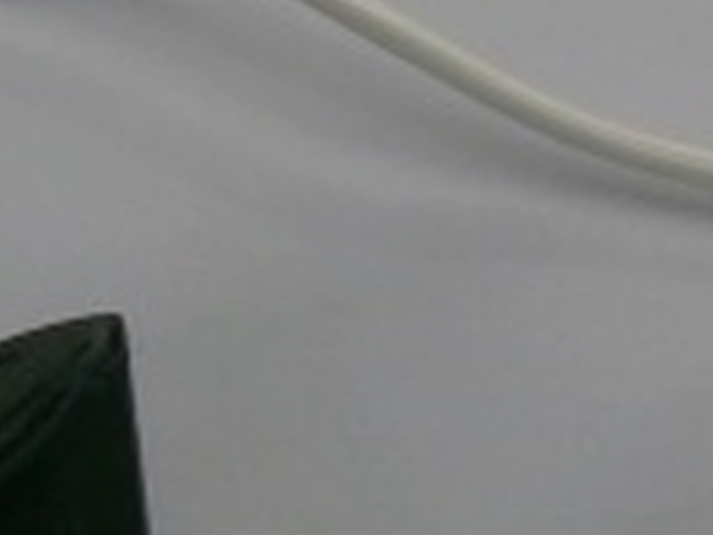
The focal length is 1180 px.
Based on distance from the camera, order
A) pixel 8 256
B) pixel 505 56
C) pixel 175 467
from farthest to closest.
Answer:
pixel 505 56 > pixel 8 256 > pixel 175 467

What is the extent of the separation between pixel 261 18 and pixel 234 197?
0.169ft

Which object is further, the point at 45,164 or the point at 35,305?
the point at 45,164

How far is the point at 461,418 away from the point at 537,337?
0.069 feet

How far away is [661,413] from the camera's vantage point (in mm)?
180

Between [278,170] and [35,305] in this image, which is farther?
[278,170]

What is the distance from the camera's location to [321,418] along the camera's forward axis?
179 millimetres

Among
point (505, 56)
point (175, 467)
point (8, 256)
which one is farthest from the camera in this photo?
point (505, 56)

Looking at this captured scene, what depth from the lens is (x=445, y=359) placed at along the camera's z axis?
187 millimetres

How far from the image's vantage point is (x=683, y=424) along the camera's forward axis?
179 mm

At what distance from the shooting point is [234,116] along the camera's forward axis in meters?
0.225

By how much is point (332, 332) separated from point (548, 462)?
4.1 centimetres

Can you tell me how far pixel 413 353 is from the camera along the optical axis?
18.8 centimetres

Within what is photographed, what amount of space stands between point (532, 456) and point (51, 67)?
0.121m

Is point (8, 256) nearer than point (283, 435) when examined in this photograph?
No

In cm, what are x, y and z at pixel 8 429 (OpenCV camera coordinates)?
(-2.2, 1.0, 7.8)

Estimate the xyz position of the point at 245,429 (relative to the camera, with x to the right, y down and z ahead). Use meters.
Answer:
(-0.016, 0.024, 0.178)

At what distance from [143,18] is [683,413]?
13.4 centimetres

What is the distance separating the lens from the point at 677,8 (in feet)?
0.833

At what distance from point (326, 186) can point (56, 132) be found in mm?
50

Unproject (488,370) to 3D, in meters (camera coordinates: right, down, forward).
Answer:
(0.021, 0.016, 0.186)

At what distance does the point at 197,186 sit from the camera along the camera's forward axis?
0.696 ft

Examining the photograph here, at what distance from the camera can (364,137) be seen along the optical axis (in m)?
0.222
